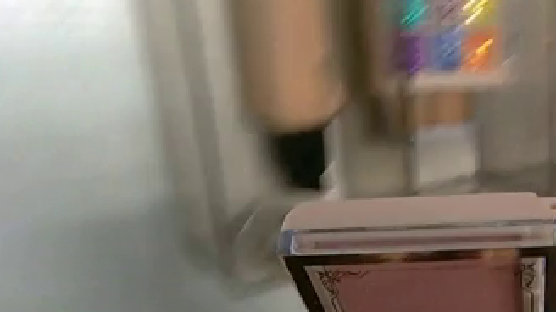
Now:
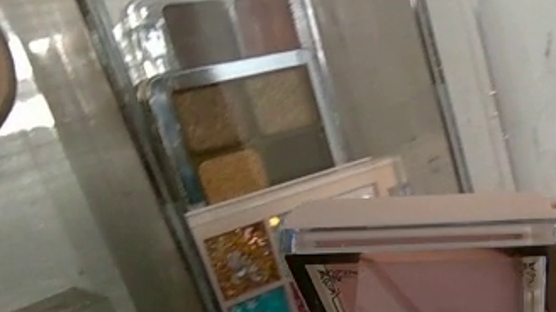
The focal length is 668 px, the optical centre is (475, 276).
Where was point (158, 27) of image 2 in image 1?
out of view
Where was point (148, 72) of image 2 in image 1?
out of view
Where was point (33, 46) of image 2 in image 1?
out of view
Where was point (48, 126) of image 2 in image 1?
out of view
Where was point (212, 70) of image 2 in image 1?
out of view
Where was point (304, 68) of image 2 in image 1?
out of view
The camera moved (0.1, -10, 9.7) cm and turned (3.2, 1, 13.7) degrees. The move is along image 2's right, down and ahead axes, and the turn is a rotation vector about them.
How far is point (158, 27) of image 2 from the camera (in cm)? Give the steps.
Same point in image 1: out of view, so can't triangulate
Depth by eye ≈ 18.3 cm
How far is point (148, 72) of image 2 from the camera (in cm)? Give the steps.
Same point in image 1: out of view, so can't triangulate
Depth by eye ≈ 18.3 cm
